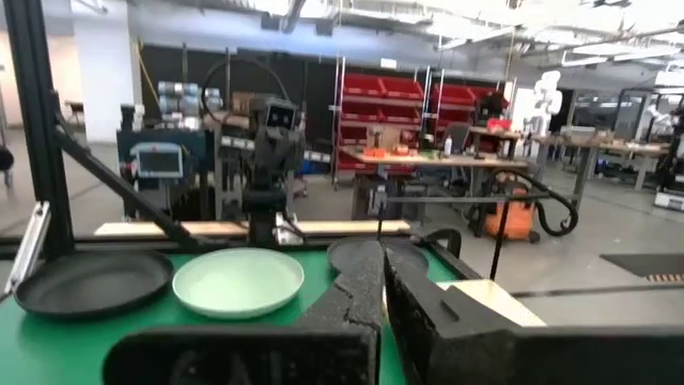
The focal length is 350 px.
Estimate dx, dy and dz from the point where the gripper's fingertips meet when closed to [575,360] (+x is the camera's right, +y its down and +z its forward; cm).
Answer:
(1.3, -0.1, -7.4)

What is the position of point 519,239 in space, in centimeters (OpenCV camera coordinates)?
(154.7, 39.6, 301.5)

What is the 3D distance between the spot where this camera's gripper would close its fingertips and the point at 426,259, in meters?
0.566

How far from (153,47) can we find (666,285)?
15.135 feet

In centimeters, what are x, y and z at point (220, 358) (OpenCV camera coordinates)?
(-1.3, 1.7, 3.6)

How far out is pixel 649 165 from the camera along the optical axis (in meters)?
4.786

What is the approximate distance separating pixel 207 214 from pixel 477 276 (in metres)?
2.480

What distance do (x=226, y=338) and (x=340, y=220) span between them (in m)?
3.050

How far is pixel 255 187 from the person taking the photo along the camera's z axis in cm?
66.3

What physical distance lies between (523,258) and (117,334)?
2.809m

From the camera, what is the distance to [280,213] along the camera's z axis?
2.307 ft

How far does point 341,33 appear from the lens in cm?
457.8

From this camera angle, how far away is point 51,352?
0.374 metres

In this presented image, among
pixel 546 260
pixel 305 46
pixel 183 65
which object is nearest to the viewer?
pixel 546 260

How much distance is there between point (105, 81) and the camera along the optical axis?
13.312 ft

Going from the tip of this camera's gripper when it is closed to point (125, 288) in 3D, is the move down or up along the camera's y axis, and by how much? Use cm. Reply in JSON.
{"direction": "down", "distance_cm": 12.0}

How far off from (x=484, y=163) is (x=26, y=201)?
155.65 inches

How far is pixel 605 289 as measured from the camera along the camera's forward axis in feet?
7.366

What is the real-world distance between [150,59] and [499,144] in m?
3.658

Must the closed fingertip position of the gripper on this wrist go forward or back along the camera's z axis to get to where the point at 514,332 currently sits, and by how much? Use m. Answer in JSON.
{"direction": "back", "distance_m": 0.073}

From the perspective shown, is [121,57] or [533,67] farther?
[533,67]

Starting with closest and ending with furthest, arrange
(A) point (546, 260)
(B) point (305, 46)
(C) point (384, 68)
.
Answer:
(A) point (546, 260) < (C) point (384, 68) < (B) point (305, 46)

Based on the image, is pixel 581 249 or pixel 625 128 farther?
pixel 625 128

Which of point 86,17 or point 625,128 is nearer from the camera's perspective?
point 86,17

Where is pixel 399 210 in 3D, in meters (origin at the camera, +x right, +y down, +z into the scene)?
(0.465, 0.137, 2.895)

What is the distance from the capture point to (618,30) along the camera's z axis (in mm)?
4300

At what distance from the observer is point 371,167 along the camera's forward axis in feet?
10.784
